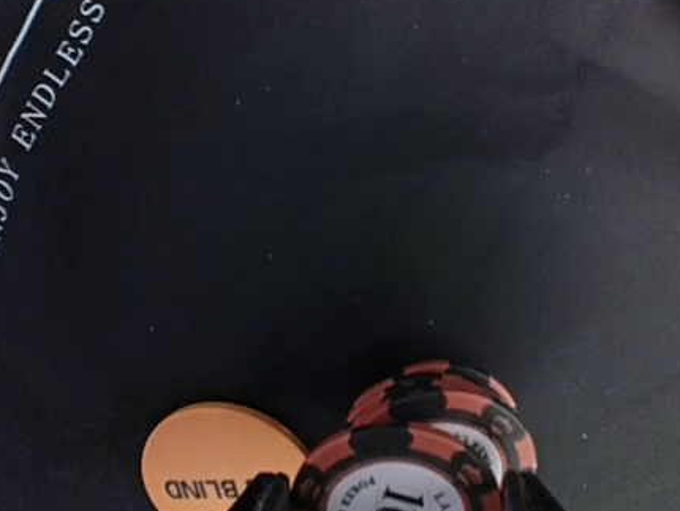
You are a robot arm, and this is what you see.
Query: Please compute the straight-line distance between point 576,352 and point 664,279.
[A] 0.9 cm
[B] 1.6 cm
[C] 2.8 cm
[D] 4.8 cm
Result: [C]
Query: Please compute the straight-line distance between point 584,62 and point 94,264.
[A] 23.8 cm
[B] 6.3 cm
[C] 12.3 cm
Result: [C]
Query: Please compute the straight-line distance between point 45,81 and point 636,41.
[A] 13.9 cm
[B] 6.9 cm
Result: [A]
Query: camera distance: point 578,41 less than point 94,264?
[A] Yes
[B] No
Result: [A]
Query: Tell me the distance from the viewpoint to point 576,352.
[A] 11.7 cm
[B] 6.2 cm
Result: [A]
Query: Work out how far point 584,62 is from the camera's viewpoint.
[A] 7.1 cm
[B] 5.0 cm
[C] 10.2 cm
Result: [C]
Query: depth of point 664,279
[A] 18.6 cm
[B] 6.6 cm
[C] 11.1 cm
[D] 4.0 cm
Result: [C]
